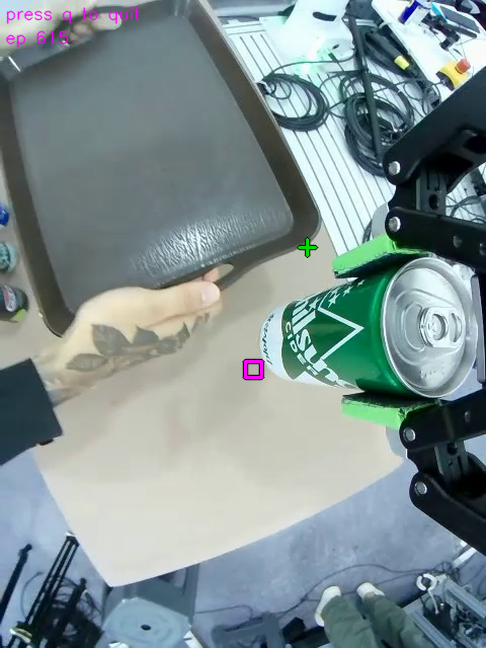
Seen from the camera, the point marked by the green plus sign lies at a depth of 23.6 inches.
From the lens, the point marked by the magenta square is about 22.6 inches away.
